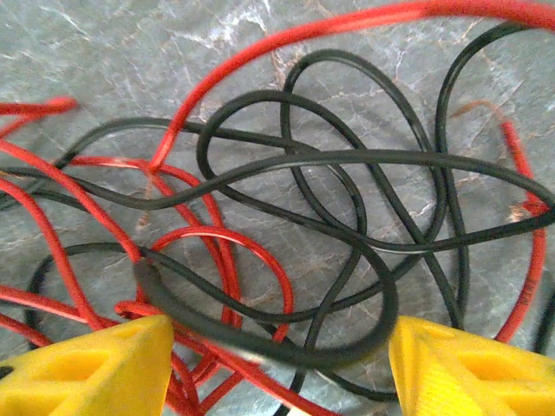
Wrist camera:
Query: Which is at a greater distance from the camera, pixel <371, 25> or pixel <483, 350>? Answer in JSON.
Result: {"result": "pixel <371, 25>"}
Query: Estimate the distance that separates pixel <480, 47> and pixel <371, 25>. In inches, please. Answer in JSON.
Result: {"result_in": 1.4}
Query: Let me know the depth of pixel <396, 42>. In inches, please. Answer in JSON.
Result: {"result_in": 4.5}
Query: depth from camera for pixel <110, 315>
In inches, please. Answer in JSON.
Result: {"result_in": 4.9}
